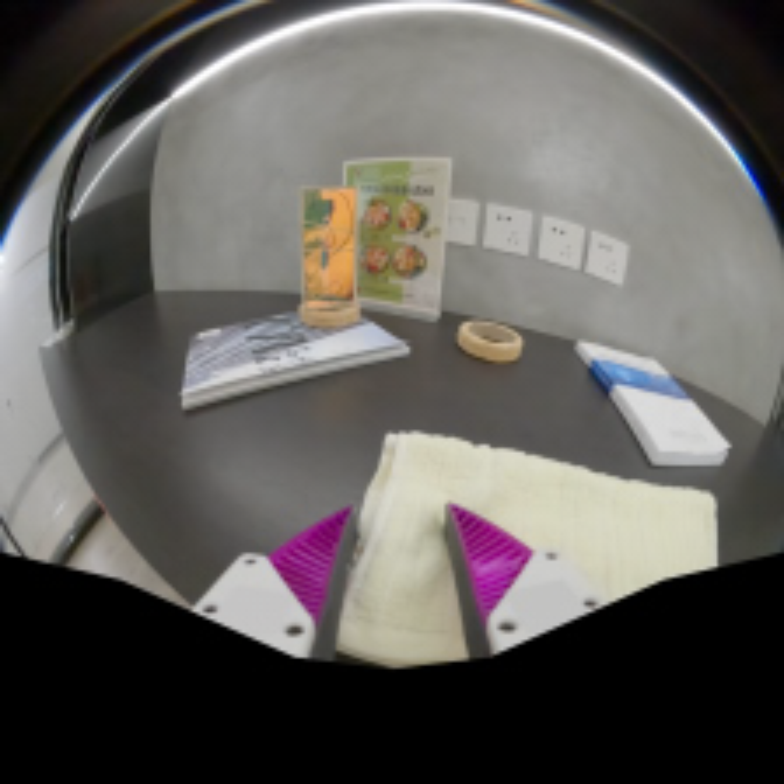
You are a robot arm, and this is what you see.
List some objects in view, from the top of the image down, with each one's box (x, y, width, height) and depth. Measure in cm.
1. green white menu sign: [343, 158, 109, 160], 47.4 cm
2. white wall socket: [448, 200, 32, 45], 49.1 cm
3. white wall socket: [483, 203, 49, 53], 47.9 cm
4. white wall socket: [539, 217, 45, 53], 45.2 cm
5. white wall socket: [584, 231, 46, 56], 42.7 cm
6. beige tape roll: [298, 304, 62, 25], 46.2 cm
7. gray white book: [182, 312, 228, 98], 37.5 cm
8. beige tape roll: [458, 322, 67, 42], 41.3 cm
9. cream cloth towel: [340, 434, 378, 231], 12.8 cm

